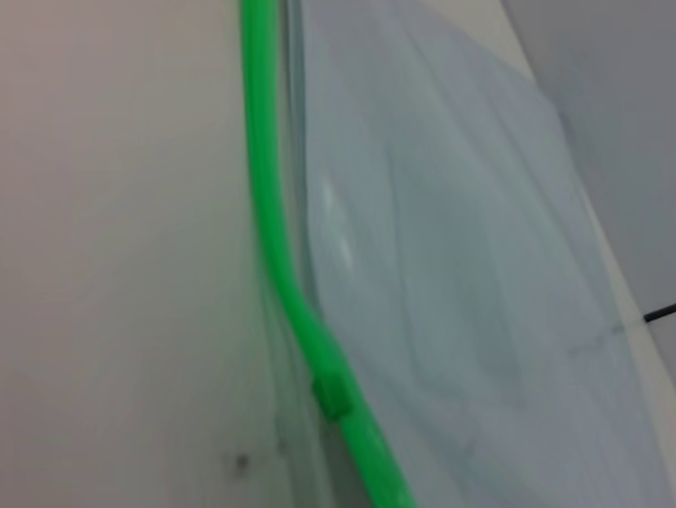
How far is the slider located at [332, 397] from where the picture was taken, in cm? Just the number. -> 23.2
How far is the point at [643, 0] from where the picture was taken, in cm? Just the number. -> 45.0
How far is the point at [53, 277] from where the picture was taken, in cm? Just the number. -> 18.7
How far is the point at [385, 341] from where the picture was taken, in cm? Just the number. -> 26.3
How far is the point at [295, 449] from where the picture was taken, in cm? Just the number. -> 21.7
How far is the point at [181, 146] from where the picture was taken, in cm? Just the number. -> 23.4
